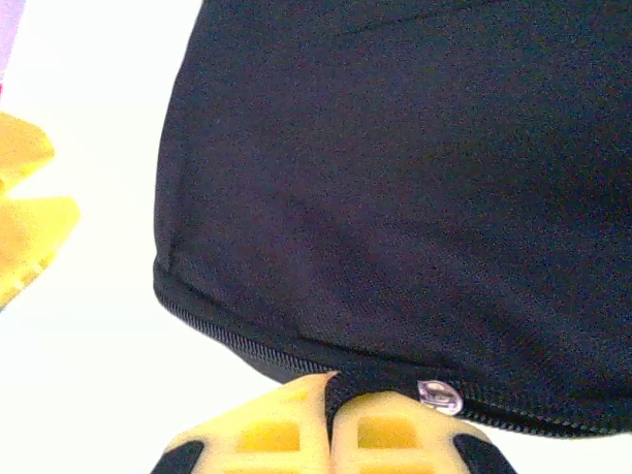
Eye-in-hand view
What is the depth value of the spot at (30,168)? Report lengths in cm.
14.2 centimeters or so.

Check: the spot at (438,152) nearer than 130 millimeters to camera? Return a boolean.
false

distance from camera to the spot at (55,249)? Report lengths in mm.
203 millimeters from the camera.

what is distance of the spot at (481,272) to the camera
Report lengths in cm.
Looks like 15.8 centimeters.

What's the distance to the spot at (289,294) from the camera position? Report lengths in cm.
Somewhere near 19.3 centimeters.

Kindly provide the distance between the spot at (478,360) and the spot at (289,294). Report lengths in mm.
Approximately 87 millimeters.

